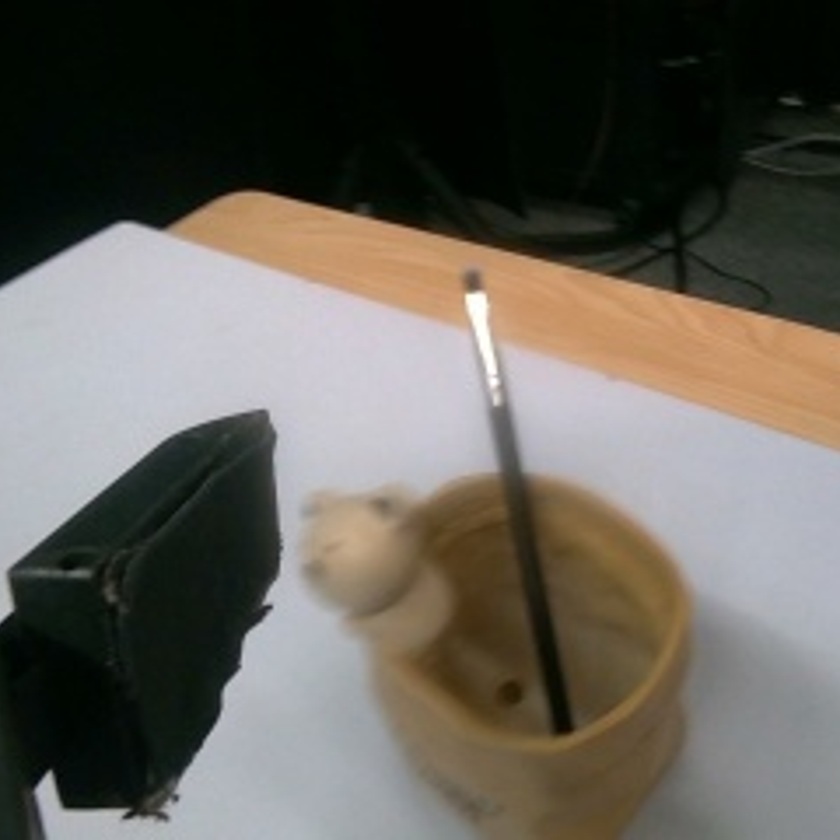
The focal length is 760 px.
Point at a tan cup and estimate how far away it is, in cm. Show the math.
Position in the image: (537, 782)
Opposite edges: (376, 658), (687, 658)
Size in pixels = 687 - 376 = 311 px
True size ≈ 6.6 cm
Depth = focal length · true size / size in pixels = 760 · 6.6 / 311 = 16.1 cm
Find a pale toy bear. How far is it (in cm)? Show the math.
Position in the image: (369, 575)
Opposite edges: (341, 494), (406, 653)
Size in pixels = √((406 - 341)² + (653 - 494)²) = 172 px
True size ≈ 3.7 cm
Depth = focal length · true size / size in pixels = 760 · 3.7 / 172 = 16.3 cm
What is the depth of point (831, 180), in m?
1.706
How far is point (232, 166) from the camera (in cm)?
129.2
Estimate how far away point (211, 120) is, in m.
1.232
